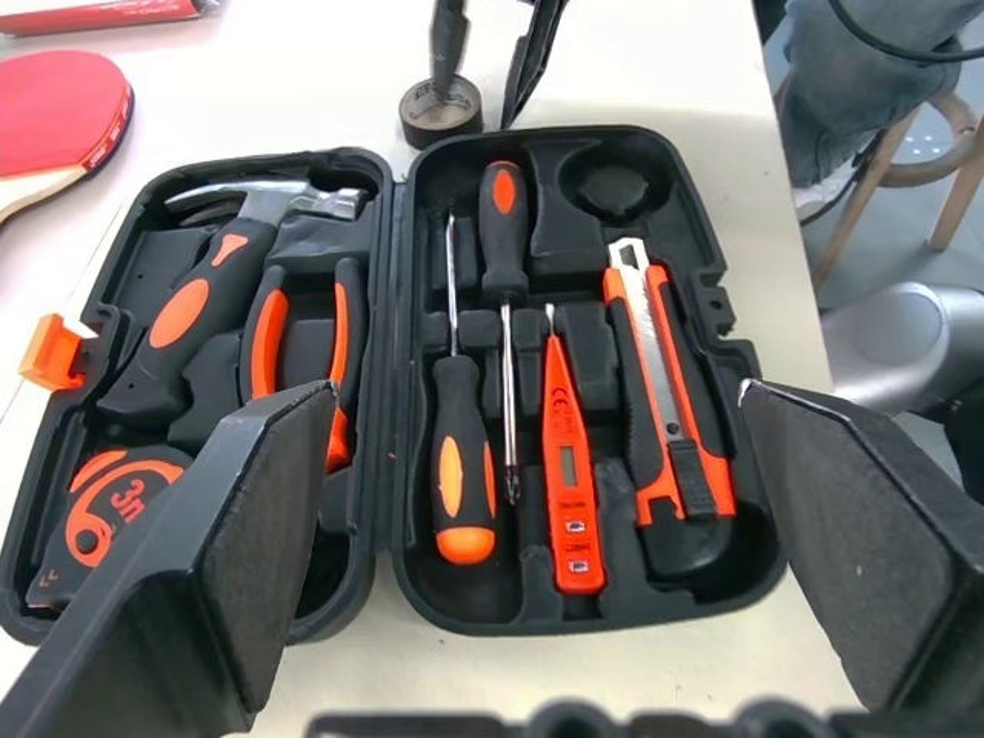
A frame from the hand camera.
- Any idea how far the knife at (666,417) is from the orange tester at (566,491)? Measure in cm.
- 5.1 cm.
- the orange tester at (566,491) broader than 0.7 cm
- Yes.
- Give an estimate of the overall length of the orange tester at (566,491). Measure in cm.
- 10.2 cm.
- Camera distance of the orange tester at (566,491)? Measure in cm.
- 21.7 cm.
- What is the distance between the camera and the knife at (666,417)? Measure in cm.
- 23.4 cm.
